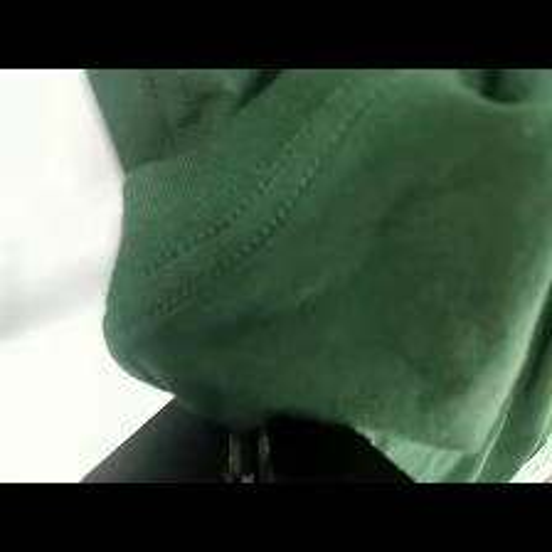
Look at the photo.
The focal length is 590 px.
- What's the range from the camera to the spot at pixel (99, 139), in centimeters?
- 14.0 cm.
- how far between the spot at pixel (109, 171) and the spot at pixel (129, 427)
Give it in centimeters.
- 8.7 cm.
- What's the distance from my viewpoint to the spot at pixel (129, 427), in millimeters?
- 191 mm.
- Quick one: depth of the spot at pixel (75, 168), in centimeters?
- 14.0 cm.
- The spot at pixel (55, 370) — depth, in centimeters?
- 16.3 cm.
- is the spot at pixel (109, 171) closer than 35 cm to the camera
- Yep.
